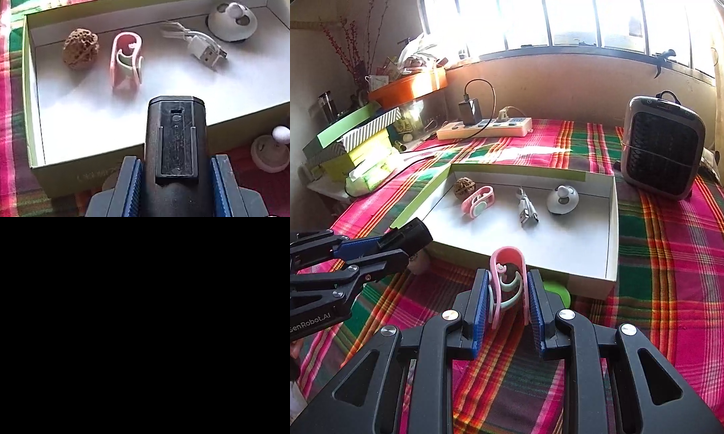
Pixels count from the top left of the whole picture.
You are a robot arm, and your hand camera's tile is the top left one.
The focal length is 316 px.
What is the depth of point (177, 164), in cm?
11.0
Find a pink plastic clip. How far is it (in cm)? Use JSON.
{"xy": [126, 60], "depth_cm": 23.4}
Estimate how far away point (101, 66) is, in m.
0.243
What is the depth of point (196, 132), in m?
0.123
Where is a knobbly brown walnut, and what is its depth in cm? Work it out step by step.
Pixel: (81, 48)
Endpoints: (76, 70), (84, 29)
Size in pixels = √((84 − 76)² + (70 − 29)²) = 42 px
Actual size ≈ 3.1 cm
Depth = focal length × actual size / size in pixels = 316 × 3.1 / 42 = 23.3 cm
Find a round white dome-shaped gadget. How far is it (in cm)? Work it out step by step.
Pixel: (232, 21)
Endpoints: (206, 24), (257, 19)
Size in pixels = √((257 − 206)² + (24 − 19)²) = 51 px
Actual size ≈ 4.5 cm
Depth = focal length × actual size / size in pixels = 316 × 4.5 / 51 = 27.9 cm
